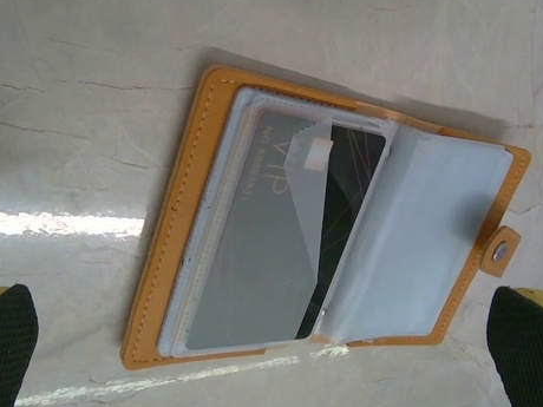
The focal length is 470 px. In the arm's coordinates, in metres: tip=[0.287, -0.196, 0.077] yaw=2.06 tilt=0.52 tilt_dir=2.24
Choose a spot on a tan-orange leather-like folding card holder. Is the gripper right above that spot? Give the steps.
Tan-orange leather-like folding card holder: at (175, 212)
Going straight down, the gripper lands at: (168, 198)
Error right in the picture ≈ 0.002 m
Error up in the picture ≈ -0.005 m
Picture right, in the arm's axes = (cos(yaw), sin(yaw)) = (cos(2.06), sin(2.06)) = (-0.470, 0.883)
Picture up, in the arm's axes = (-sin(yaw), cos(yaw)) = (-0.883, -0.470)
Move = error right × picture right + error up × picture up = 0.002 × (-0.470, 0.883) + (-0.005) × (-0.883, -0.470) = (0.003, 0.004) m
Target = tip + move = (0.287, -0.196) + (0.003, 0.004) = (0.290, -0.192) m
Length of the move = √(0.003² + 0.004²) = 0.005 m
Lined up (within 0.02 m)? 0.005 < 0.02, so yes
